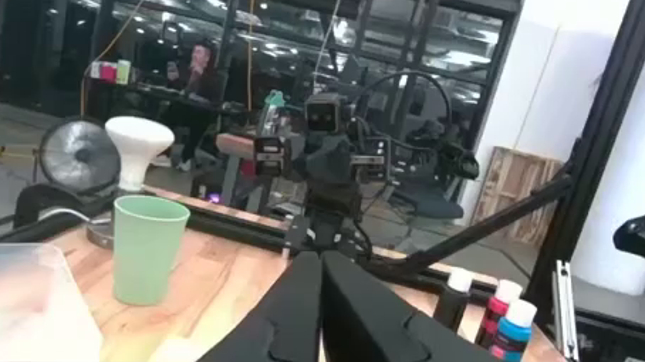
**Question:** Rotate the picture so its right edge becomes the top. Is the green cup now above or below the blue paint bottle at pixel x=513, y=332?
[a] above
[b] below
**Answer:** [b] below

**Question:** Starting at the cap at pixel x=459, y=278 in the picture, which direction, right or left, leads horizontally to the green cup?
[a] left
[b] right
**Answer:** [a] left

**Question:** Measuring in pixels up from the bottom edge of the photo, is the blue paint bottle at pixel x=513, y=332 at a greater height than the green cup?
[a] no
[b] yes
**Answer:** [a] no

